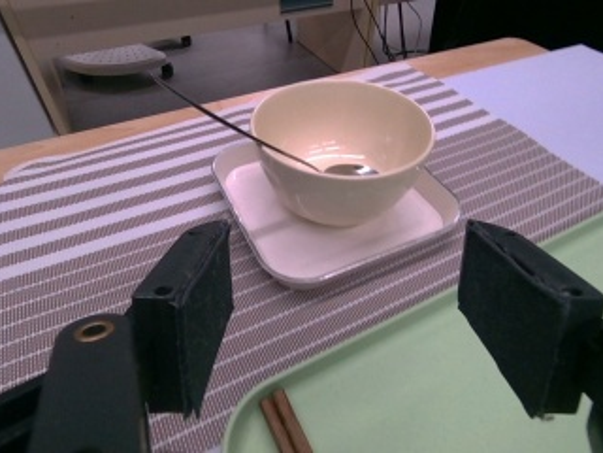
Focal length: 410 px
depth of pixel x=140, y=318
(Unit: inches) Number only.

2.8

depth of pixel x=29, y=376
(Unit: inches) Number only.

8.4

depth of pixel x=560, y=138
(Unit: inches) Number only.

15.2

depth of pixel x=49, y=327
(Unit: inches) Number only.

9.2

